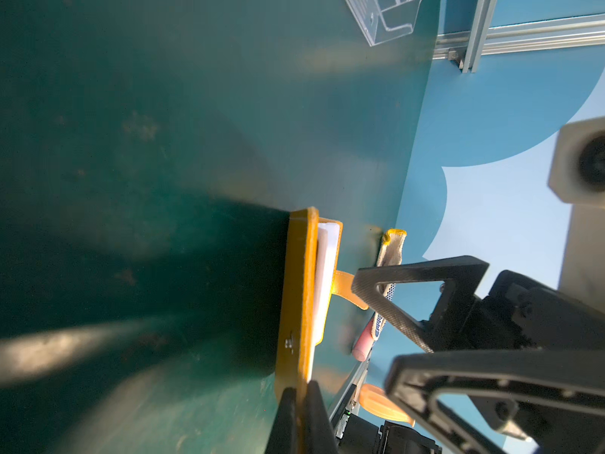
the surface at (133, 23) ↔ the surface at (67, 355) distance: 77 mm
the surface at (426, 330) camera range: 164 mm
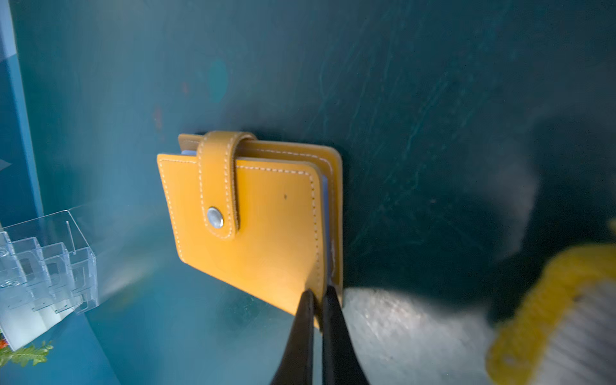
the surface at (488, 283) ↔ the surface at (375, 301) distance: 43 mm
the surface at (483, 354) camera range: 77 mm
